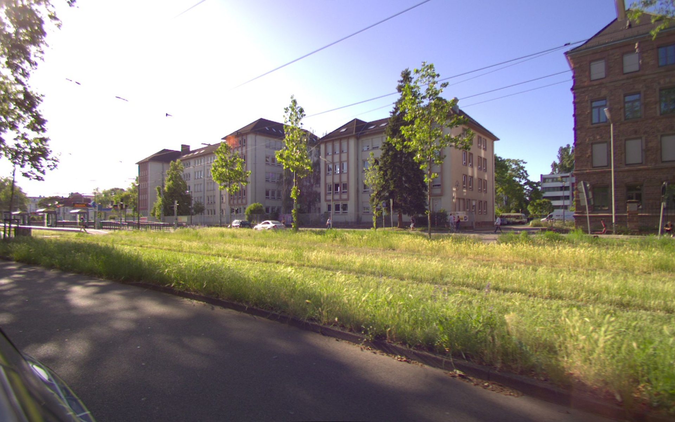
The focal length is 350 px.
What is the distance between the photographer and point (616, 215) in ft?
99.2

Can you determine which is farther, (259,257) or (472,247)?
(472,247)

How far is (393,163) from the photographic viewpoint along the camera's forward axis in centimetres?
3956

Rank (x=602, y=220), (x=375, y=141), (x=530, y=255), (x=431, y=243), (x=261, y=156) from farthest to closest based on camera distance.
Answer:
(x=261, y=156)
(x=375, y=141)
(x=602, y=220)
(x=431, y=243)
(x=530, y=255)

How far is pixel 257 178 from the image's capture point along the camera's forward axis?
66653mm

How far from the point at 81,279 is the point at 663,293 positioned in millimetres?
11837

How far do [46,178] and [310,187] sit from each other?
4718 cm

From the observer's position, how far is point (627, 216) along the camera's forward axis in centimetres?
2973

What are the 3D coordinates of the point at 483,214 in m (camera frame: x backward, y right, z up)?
(-53.49, 23.00, -0.68)

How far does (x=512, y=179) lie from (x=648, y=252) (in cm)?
7034

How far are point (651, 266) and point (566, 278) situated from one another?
4197 millimetres

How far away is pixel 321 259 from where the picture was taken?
33.7 ft

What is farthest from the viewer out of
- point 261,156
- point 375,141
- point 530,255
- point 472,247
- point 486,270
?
point 261,156

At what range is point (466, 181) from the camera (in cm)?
4896

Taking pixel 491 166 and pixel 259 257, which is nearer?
pixel 259 257

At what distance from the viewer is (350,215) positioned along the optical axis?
55.5m

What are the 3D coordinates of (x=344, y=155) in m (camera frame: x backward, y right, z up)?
(-56.54, 1.91, 8.43)

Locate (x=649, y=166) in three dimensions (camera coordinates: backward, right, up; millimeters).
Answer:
(-28878, 26143, 3480)

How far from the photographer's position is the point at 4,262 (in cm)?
1250

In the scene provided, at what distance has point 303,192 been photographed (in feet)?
248

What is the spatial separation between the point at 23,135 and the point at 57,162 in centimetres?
212

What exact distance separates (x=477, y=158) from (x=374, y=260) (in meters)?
47.6

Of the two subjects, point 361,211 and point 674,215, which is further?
point 361,211
